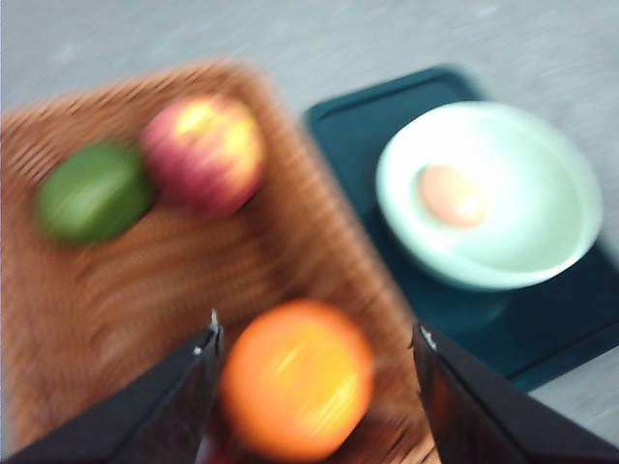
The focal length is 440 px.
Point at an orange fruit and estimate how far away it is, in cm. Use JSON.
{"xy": [297, 376], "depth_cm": 21.5}
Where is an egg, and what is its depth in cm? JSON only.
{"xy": [452, 197], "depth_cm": 34.7}
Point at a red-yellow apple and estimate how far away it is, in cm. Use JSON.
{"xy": [203, 145], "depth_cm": 26.5}
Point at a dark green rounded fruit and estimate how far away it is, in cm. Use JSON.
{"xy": [98, 192], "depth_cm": 26.8}
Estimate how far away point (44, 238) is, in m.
0.279
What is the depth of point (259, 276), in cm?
30.4
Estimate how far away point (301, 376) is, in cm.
21.5
